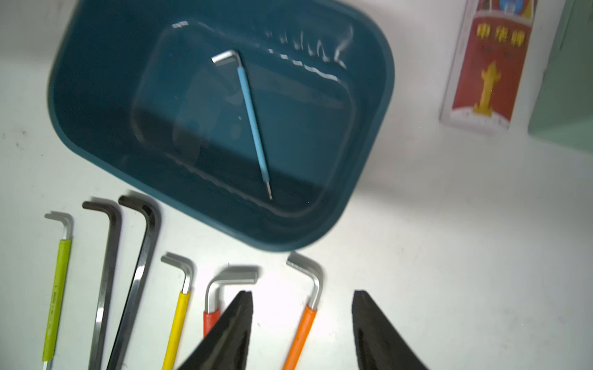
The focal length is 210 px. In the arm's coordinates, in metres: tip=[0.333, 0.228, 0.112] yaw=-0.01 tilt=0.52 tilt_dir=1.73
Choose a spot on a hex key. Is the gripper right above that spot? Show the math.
Hex key: pixel (130, 202)
Going straight down, the gripper lands at: (308, 246)
Offset right in the picture ≈ -0.183 m
Offset up in the picture ≈ 0.039 m
Picture right, in the arm's axes = (cos(yaw), sin(yaw)) = (cos(-0.01), sin(-0.01)) = (1.000, -0.010)
Picture up, in the arm's axes = (-sin(yaw), cos(yaw)) = (0.010, 1.000)
Move = offset right · picture right + offset up · picture up = -0.183 · (1.000, -0.010) + 0.039 · (0.010, 1.000) = (-0.183, 0.041) m
New position = tip + move = (0.333, 0.228) + (-0.183, 0.041) = (0.150, 0.269) m
Distance to move = √((-0.183)² + 0.041²) = 0.188 m
Lined up (within 0.02 m)? 0.188 ≥ 0.02, so no
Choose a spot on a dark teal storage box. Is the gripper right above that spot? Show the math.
Dark teal storage box: pixel (149, 112)
Going straight down, the gripper lands at: (308, 246)
Offset right in the picture ≈ -0.168 m
Offset up in the picture ≈ 0.127 m
Picture right, in the arm's axes = (cos(yaw), sin(yaw)) = (cos(-0.01), sin(-0.01)) = (1.000, -0.010)
Picture up, in the arm's axes = (-sin(yaw), cos(yaw)) = (0.010, 1.000)
Move = offset right · picture right + offset up · picture up = -0.168 · (1.000, -0.010) + 0.127 · (0.010, 1.000) = (-0.167, 0.129) m
New position = tip + move = (0.333, 0.228) + (-0.167, 0.129) = (0.166, 0.357) m
Distance to move = √((-0.167)² + 0.129²) = 0.211 m
Lined up (within 0.02 m)? 0.211 ≥ 0.02, so no
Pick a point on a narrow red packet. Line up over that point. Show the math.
Narrow red packet: pixel (495, 36)
Going straight down, the gripper lands at: (308, 246)
Offset right in the picture ≈ 0.165 m
Offset up in the picture ≈ 0.180 m
Picture right, in the arm's axes = (cos(yaw), sin(yaw)) = (cos(-0.01), sin(-0.01)) = (1.000, -0.010)
Picture up, in the arm's axes = (-sin(yaw), cos(yaw)) = (0.010, 1.000)
Move = offset right · picture right + offset up · picture up = 0.165 · (1.000, -0.010) + 0.180 · (0.010, 1.000) = (0.167, 0.178) m
New position = tip + move = (0.333, 0.228) + (0.167, 0.178) = (0.500, 0.406) m
Distance to move = √(0.167² + 0.178²) = 0.244 m
Lined up before moving (within 0.02 m)? 0.244 ≥ 0.02, so no
